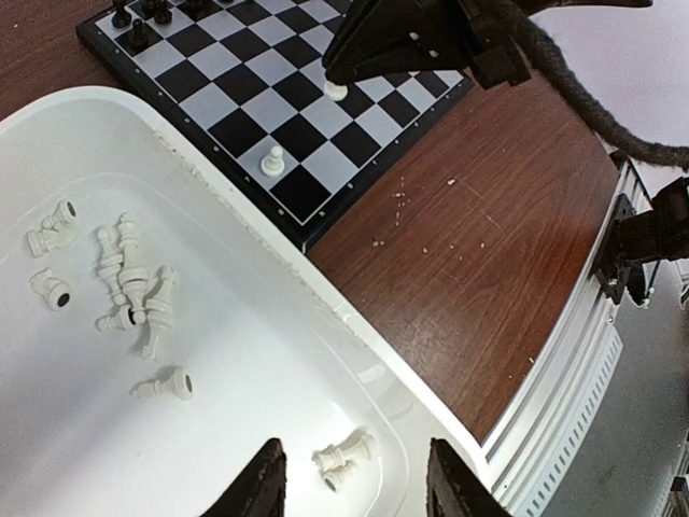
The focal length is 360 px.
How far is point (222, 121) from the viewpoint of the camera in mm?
228

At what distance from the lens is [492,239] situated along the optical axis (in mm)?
321

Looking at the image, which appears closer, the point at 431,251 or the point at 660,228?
the point at 431,251

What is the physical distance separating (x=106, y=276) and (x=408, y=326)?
21.1 cm

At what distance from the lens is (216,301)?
215 mm

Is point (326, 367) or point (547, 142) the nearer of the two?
point (326, 367)

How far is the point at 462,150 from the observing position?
0.333 m

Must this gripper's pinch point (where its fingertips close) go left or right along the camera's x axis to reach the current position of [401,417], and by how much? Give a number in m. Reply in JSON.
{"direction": "right", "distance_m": 0.026}

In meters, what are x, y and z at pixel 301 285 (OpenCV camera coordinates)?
(-0.024, 0.008, 0.163)

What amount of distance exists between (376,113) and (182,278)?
0.644 feet

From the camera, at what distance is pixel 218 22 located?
0.243m

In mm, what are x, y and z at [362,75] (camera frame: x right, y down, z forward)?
(4, -111, 189)

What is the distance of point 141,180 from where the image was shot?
193 millimetres

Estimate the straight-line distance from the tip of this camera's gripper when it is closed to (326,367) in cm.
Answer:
13.3

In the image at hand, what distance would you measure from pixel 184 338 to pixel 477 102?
1.213 ft

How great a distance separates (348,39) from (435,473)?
19.5cm

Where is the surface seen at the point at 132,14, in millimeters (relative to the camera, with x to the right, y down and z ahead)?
(-187, -215, 215)

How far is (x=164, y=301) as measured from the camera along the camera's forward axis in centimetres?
19.5

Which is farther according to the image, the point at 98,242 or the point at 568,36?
the point at 568,36

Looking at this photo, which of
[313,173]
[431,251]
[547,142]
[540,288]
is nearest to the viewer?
[313,173]

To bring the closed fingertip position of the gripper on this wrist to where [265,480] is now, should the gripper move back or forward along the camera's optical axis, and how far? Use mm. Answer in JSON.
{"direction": "back", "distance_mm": 22}

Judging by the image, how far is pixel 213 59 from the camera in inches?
9.25

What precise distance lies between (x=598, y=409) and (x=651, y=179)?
17.88 inches

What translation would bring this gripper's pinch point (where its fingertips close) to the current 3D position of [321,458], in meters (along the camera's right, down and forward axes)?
(-0.023, 0.070, 0.120)

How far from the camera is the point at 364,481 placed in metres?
0.223

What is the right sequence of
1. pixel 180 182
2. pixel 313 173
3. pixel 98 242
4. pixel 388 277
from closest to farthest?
pixel 180 182, pixel 98 242, pixel 313 173, pixel 388 277

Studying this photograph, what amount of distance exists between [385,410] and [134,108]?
0.219 meters
